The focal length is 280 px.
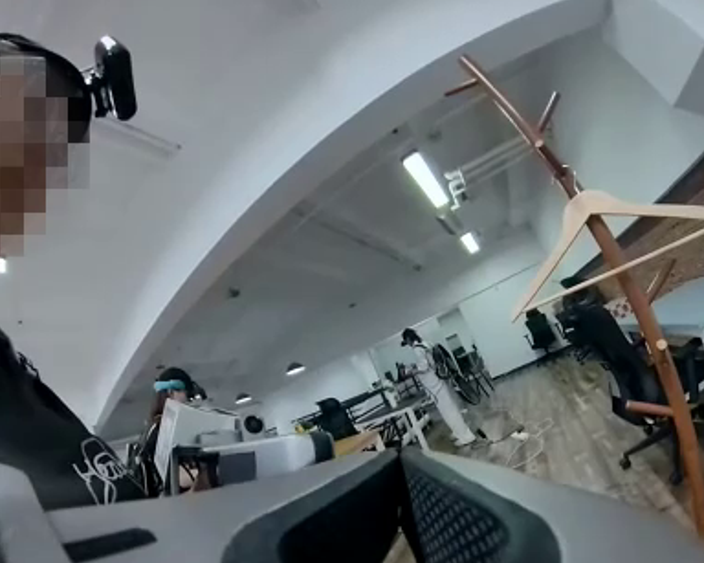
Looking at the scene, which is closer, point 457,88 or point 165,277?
point 457,88

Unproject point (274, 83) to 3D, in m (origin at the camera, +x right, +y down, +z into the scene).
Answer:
(-0.493, -1.167, 1.497)

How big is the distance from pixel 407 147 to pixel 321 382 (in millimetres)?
4285

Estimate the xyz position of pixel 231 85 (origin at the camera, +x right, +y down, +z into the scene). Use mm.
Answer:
(-891, -1389, 1768)

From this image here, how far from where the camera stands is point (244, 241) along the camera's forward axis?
160.6 centimetres

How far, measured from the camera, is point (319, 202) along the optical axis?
2.999 metres

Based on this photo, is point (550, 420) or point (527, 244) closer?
point (550, 420)

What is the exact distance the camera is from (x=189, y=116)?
1.972 m

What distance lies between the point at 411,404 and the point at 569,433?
65.05 inches

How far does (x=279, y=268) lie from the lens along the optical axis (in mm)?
3628

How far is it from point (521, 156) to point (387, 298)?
3.399 metres

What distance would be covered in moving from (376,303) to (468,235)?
213.1cm

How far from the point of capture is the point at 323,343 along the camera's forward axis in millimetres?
5208

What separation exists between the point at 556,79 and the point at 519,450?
10.686 ft

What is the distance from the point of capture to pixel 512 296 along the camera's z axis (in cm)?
475.4

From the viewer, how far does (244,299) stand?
12.700 feet

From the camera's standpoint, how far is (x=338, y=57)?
1233 millimetres

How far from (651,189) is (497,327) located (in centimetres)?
395.9

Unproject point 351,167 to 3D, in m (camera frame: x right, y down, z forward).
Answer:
(-0.031, -1.147, 2.754)

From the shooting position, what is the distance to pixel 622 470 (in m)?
0.875

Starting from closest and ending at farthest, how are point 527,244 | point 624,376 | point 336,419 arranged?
point 624,376
point 336,419
point 527,244

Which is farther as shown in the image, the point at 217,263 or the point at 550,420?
the point at 550,420

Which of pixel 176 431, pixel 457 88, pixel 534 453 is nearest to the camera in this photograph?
pixel 176 431
